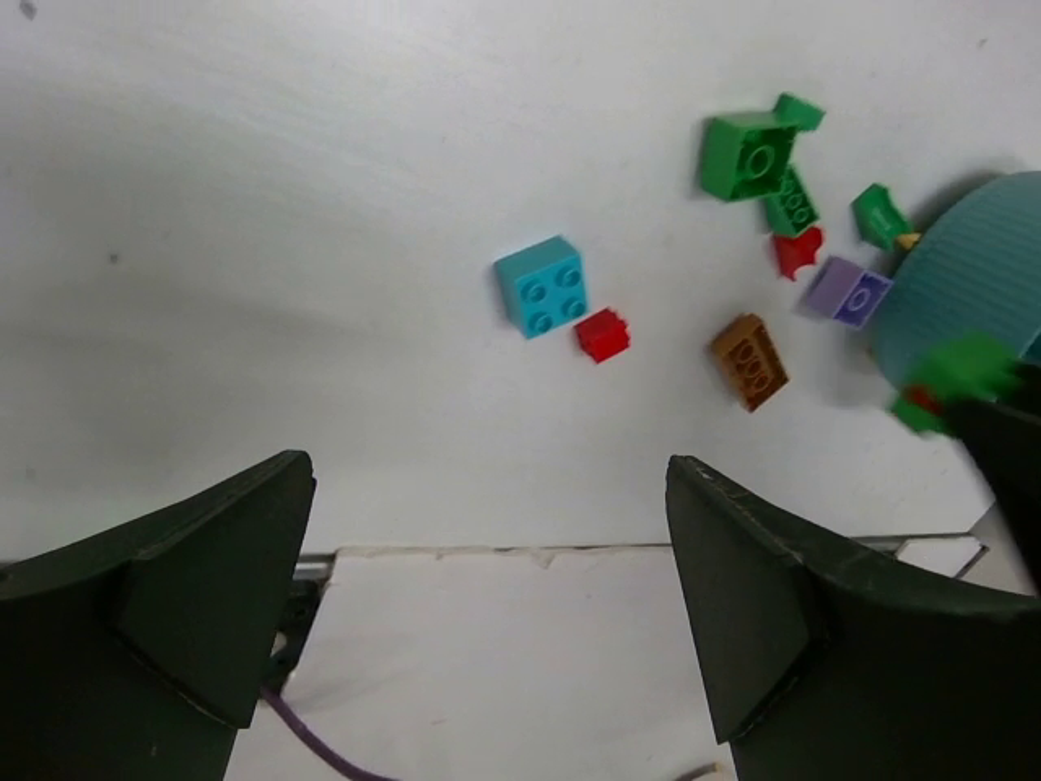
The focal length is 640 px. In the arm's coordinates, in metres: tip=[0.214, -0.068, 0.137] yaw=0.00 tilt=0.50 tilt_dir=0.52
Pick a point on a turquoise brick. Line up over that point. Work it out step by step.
Turquoise brick: pixel (540, 277)
Spot straight below the gripper: (350, 257)
Offset right in the picture ≈ 0.072 m
Offset up in the picture ≈ -0.015 m
Picture right, in the arm's axes = (cos(yaw), sin(yaw)) = (cos(0.00), sin(0.00)) = (1.000, 0.000)
Picture up, in the arm's axes = (-sin(yaw), cos(yaw)) = (0.000, 1.000)
Move = offset right × picture right + offset up × picture up = 0.072 × (1.000, 0.000) + (-0.015) × (0.000, 1.000) = (0.072, -0.015) m
Goal = tip + move = (0.214, -0.068) + (0.072, -0.015) = (0.286, -0.083) m
Distance to move = √(0.072² + (-0.015)²) = 0.074 m
Lined up before moving (within 0.02 m)? 0.074 ≥ 0.02, so no
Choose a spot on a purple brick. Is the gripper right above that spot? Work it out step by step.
Purple brick: pixel (848, 292)
Spot straight below the gripper: (350, 257)
Offset right in the picture ≈ 0.258 m
Offset up in the picture ≈ -0.059 m
Picture right, in the arm's axes = (cos(yaw), sin(yaw)) = (cos(0.00), sin(0.00)) = (1.000, 0.000)
Picture up, in the arm's axes = (-sin(yaw), cos(yaw)) = (0.000, 1.000)
Move = offset right × picture right + offset up × picture up = 0.258 × (1.000, 0.000) + (-0.059) × (0.000, 1.000) = (0.258, -0.059) m
Goal = tip + move = (0.214, -0.068) + (0.258, -0.059) = (0.472, -0.127) m
Distance to move = √(0.258² + (-0.059)²) = 0.265 m
Lined up (within 0.02 m)? 0.265 ≥ 0.02, so no
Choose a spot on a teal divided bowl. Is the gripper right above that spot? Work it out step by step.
Teal divided bowl: pixel (970, 277)
Spot straight below the gripper: (350, 257)
Offset right in the picture ≈ 0.303 m
Offset up in the picture ≈ -0.046 m
Picture right, in the arm's axes = (cos(yaw), sin(yaw)) = (cos(0.00), sin(0.00)) = (1.000, 0.000)
Picture up, in the arm's axes = (-sin(yaw), cos(yaw)) = (0.000, 1.000)
Move = offset right × picture right + offset up × picture up = 0.303 × (1.000, 0.000) + (-0.046) × (0.000, 1.000) = (0.303, -0.046) m
Goal = tip + move = (0.214, -0.068) + (0.303, -0.046) = (0.517, -0.114) m
Distance to move = √(0.303² + (-0.046)²) = 0.306 m
Lined up (within 0.02 m)? 0.306 ≥ 0.02, so no
